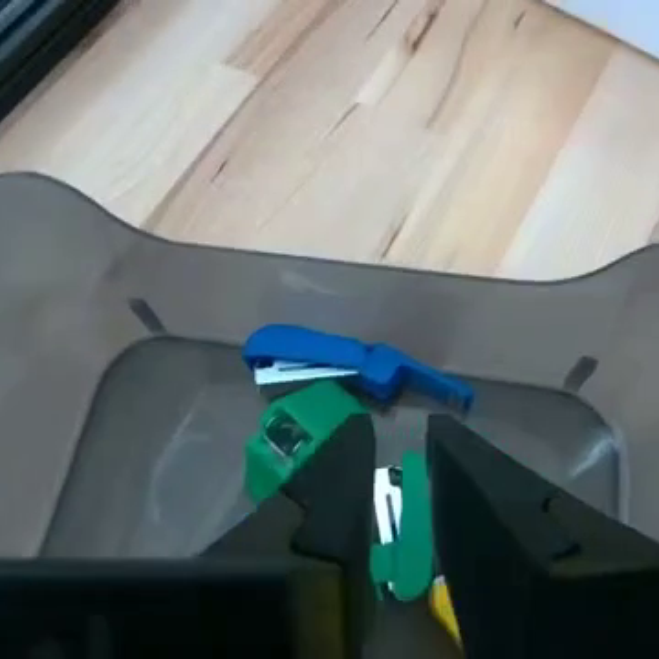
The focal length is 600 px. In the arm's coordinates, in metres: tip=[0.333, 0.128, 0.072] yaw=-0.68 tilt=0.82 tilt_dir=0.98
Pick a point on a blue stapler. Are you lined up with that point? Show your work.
Blue stapler: at (341, 359)
Spot straight below the gripper: (405, 495)
Offset right in the picture ≈ -0.018 m
Offset up in the picture ≈ 0.043 m
Picture right, in the arm's axes = (cos(yaw), sin(yaw)) = (cos(-0.68), sin(-0.68)) = (0.778, -0.629)
Picture up, in the arm's axes = (-sin(yaw), cos(yaw)) = (0.629, 0.778)
Move = offset right · picture right + offset up · picture up = -0.018 · (0.778, -0.629) + 0.043 · (0.629, 0.778) = (0.013, 0.045) m
Target = tip + move = (0.333, 0.128) + (0.013, 0.045) = (0.346, 0.173) m
Distance to move = √(0.013² + 0.045²) = 0.047 m
Lined up (within 0.02 m)? 0.047 ≥ 0.02, so no
